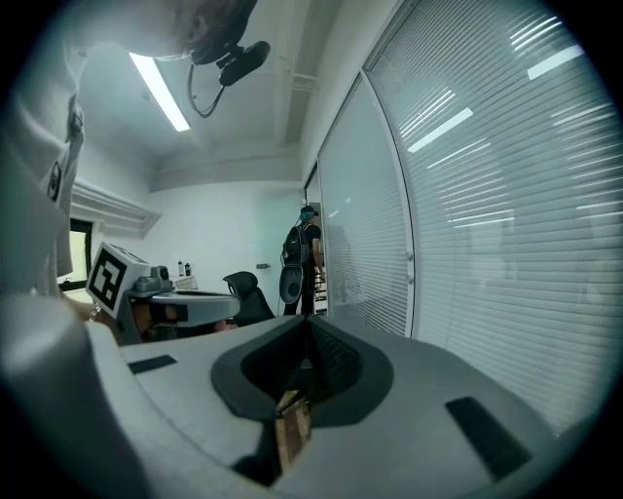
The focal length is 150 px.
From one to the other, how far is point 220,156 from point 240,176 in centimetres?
66.0

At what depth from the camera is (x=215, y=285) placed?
210.4cm

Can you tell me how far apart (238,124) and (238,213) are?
5.304ft

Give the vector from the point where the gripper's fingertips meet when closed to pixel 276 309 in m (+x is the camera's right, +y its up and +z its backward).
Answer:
(-0.570, -1.014, -2.180)

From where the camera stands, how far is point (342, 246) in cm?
121.0

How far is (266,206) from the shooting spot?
236.9 cm

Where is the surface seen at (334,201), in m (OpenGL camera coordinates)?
(0.206, 0.400, -1.305)

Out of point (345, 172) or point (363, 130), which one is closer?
point (363, 130)

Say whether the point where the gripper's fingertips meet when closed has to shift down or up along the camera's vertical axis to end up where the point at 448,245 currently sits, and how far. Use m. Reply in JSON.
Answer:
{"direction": "up", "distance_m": 0.053}

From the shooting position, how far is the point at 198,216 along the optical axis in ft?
6.88

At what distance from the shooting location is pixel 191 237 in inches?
80.72

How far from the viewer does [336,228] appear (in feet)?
4.29

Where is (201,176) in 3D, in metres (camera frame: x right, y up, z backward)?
(-1.977, 1.226, -2.150)

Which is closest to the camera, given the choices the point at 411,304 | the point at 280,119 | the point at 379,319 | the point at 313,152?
the point at 411,304

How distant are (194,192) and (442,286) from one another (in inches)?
126.85

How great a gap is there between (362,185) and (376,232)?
1.049 ft

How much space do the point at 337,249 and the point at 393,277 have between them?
0.68 meters

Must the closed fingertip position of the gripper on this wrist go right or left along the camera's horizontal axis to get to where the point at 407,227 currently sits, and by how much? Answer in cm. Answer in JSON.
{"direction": "right", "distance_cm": 41.3}

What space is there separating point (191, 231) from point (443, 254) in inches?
117.43

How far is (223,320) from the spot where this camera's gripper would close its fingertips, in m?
0.12

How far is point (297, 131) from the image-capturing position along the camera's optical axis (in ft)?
7.97

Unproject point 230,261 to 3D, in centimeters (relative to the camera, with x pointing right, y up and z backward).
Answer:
(-131.1, -26.9, -218.0)

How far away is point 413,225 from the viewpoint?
1.766 ft

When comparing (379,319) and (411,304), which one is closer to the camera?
(411,304)

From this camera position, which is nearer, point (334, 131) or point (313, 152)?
point (334, 131)

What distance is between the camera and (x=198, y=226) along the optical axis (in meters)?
2.09

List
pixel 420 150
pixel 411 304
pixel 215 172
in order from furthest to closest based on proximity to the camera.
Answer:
1. pixel 215 172
2. pixel 411 304
3. pixel 420 150
